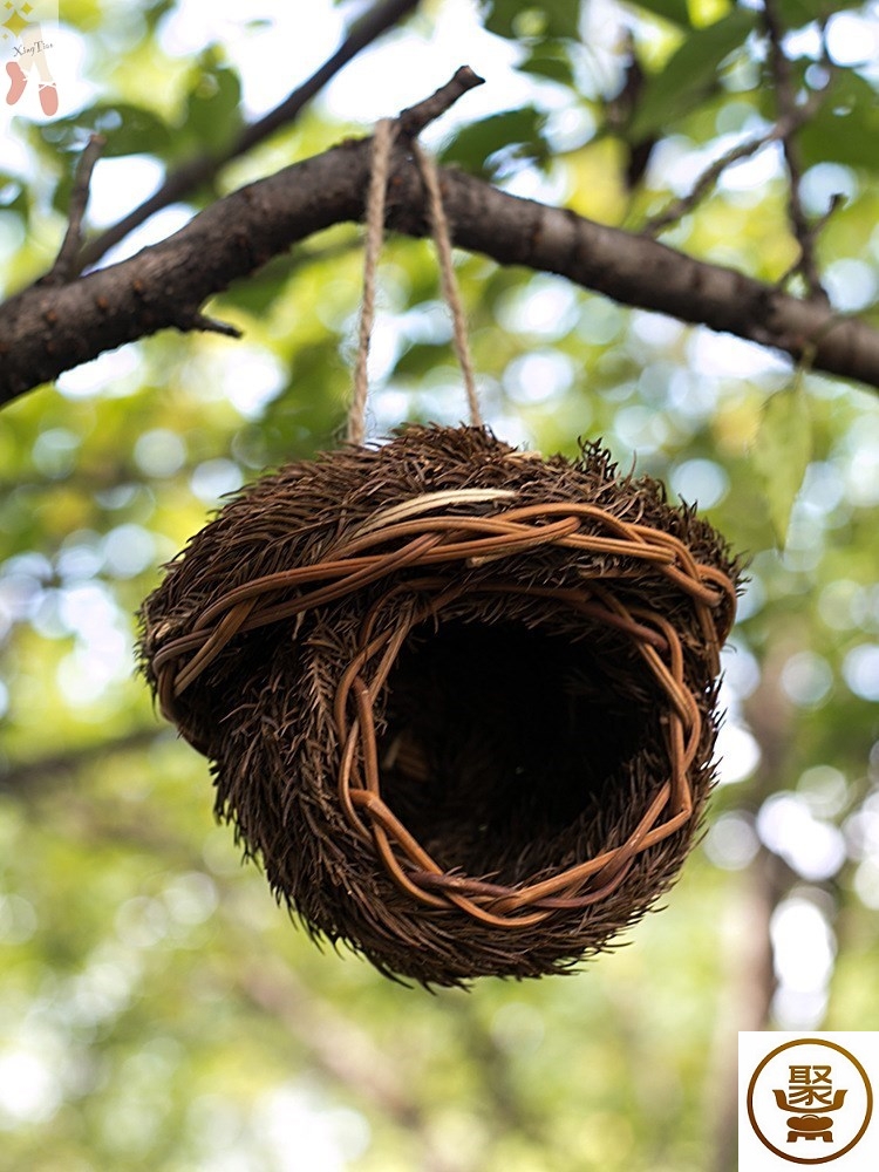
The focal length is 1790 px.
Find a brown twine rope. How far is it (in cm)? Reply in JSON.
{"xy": [373, 266], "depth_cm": 43.6}
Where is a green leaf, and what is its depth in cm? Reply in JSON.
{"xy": [783, 451], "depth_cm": 48.2}
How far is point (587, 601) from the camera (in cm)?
39.8
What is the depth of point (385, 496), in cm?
37.7
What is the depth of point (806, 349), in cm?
53.1
